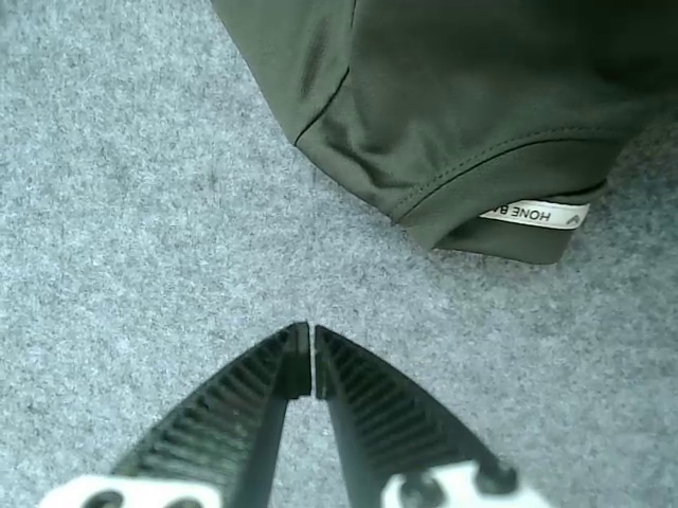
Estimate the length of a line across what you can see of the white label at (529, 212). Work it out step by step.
Real size ≈ 3.4 cm
Edges: (490, 210), (585, 217)
Apparent size = √((585 - 490)² + (217 - 210)²) = 95 px
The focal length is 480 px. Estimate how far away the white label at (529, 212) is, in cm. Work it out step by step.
Depth = focal length × real size / apparent size = 480 × 3.4 / 95 = 17.2 cm
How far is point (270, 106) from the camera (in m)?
0.21
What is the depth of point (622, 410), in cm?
20.9
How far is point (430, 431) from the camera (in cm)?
9.0
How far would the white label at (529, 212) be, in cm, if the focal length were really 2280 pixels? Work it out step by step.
Depth = focal length × real size / apparent size = 2280 × 3.4 / 95 = 81.6 cm
